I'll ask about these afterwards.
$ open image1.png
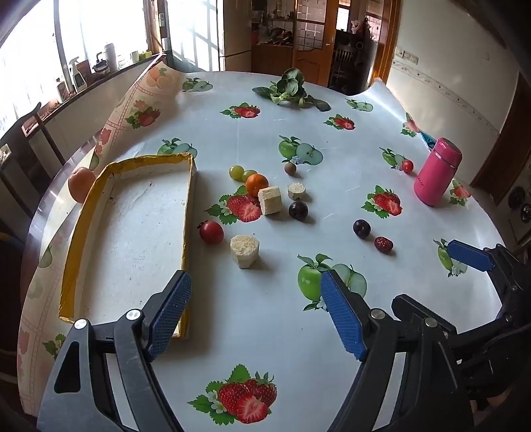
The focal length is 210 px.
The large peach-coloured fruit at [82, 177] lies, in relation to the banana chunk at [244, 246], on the left side of it in the image.
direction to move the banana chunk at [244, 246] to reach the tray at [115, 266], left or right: left
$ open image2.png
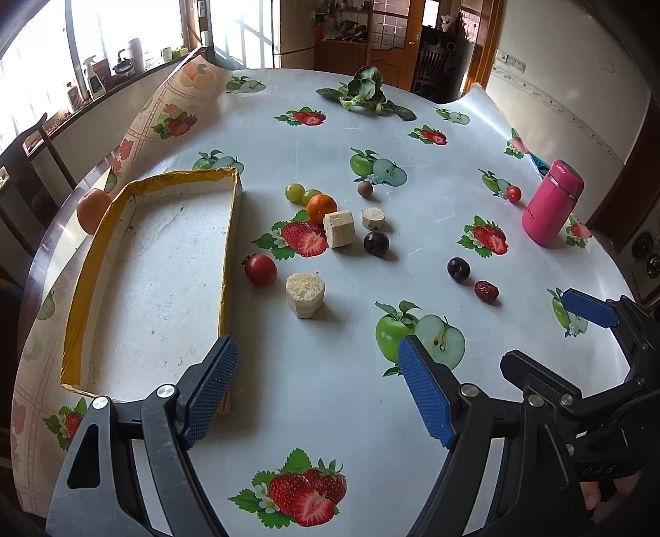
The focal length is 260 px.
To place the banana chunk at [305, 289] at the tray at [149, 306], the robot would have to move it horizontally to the left in the image.
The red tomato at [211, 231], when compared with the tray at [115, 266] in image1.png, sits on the right.
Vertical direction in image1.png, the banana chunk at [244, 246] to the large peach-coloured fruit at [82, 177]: up.
